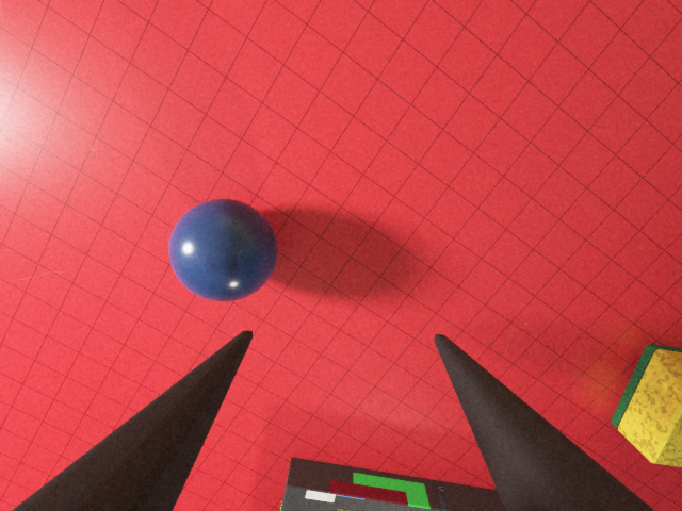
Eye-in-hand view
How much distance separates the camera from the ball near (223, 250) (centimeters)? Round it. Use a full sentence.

The ball near (223, 250) is at a depth of 16 centimeters.

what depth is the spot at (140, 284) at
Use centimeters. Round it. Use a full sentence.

Relative to the camera, the spot at (140, 284) sits at a depth of 22 centimeters.

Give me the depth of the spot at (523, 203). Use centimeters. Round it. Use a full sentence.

The z-distance from the camera to the spot at (523, 203) is 21 centimeters.

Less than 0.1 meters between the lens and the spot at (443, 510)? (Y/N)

N

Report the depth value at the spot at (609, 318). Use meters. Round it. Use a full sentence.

The range from the camera to the spot at (609, 318) is 0.23 meters.

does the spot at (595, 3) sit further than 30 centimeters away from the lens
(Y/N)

N

